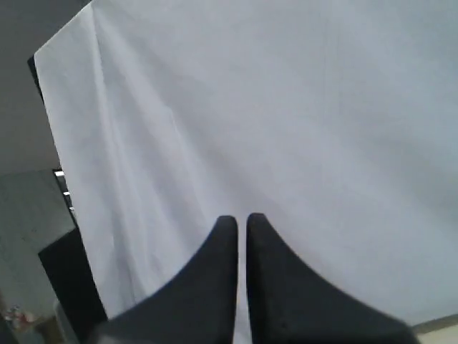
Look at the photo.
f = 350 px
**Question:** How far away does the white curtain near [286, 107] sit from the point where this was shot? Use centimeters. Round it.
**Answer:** approximately 70 cm

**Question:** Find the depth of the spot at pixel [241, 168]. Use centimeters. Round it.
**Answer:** approximately 75 cm

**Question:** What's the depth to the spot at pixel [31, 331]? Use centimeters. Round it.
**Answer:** approximately 294 cm

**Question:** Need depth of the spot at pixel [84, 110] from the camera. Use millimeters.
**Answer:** approximately 751 mm

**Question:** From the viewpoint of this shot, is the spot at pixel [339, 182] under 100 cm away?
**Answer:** yes

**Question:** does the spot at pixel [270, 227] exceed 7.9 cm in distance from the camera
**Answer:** yes

